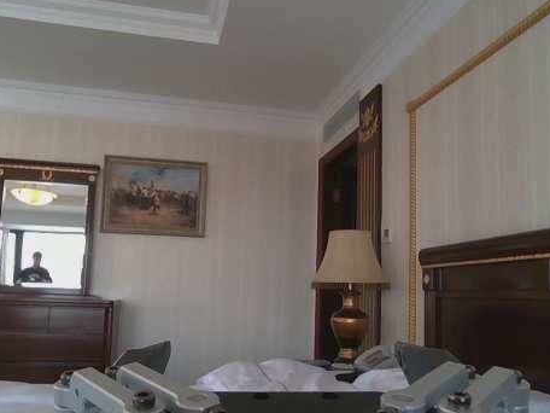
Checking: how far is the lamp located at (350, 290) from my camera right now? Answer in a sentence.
That's 2.59 meters.
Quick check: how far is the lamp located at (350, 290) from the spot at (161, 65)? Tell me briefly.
Roughly 2.00 meters in a straight line.
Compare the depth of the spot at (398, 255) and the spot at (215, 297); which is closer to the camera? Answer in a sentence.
I'd say the spot at (398, 255).
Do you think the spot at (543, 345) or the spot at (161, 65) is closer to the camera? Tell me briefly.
Looks like the spot at (543, 345).
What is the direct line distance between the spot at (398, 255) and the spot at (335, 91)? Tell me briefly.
approx 1.57 meters
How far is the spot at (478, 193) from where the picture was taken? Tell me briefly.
1.97 meters or so.
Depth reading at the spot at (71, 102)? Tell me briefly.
Approximately 3.69 meters.
